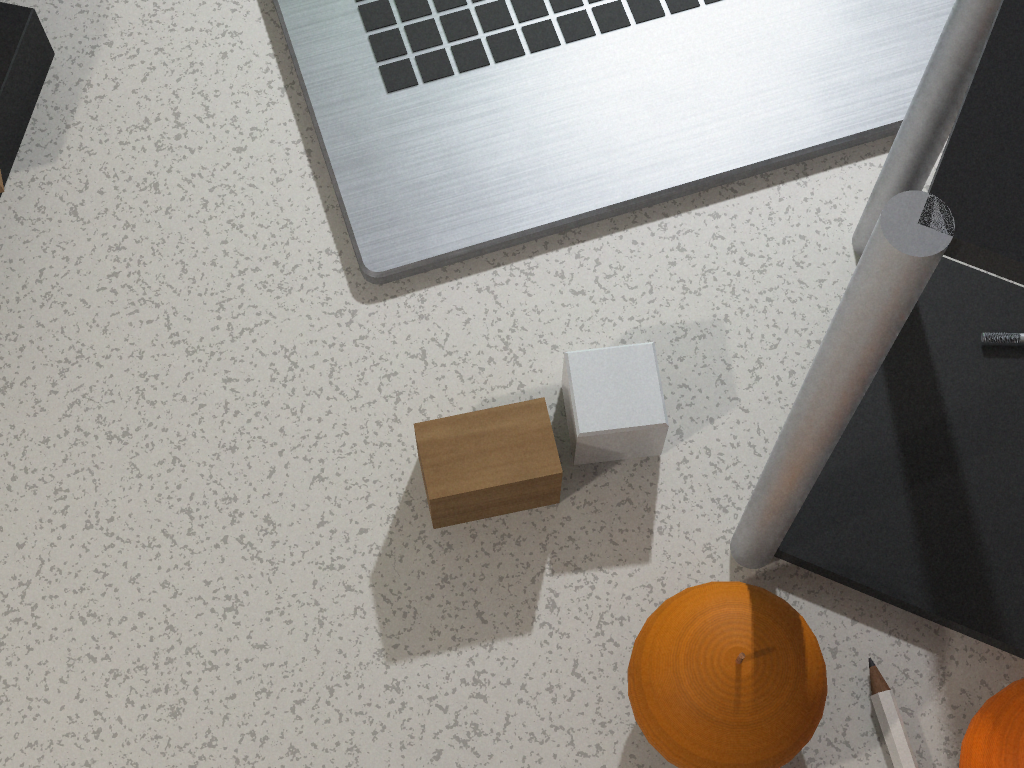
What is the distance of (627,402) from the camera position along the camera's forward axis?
745 millimetres

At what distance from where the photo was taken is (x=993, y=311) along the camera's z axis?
795 mm

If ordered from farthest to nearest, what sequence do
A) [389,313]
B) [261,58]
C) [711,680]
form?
[261,58] → [389,313] → [711,680]

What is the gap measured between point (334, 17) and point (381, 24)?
25 millimetres

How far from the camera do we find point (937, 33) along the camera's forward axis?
852mm

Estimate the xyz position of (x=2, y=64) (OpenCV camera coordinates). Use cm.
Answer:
(-24.8, -15.5, 80.7)

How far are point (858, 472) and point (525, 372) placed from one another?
6.41 inches

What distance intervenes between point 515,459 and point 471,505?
3.2 centimetres

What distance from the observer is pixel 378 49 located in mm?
845

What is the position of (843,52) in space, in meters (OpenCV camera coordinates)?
(0.169, -0.169, 0.847)

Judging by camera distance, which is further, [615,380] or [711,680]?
[615,380]

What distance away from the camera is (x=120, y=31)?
0.863 m

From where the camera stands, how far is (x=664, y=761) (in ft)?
2.386

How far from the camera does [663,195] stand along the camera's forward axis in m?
0.819

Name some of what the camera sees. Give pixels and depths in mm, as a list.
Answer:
- cube [614,403]: 744 mm
- block [489,462]: 730 mm

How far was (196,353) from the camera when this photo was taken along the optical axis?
0.797 metres

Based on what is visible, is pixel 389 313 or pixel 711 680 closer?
pixel 711 680

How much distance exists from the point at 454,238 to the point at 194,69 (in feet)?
0.559
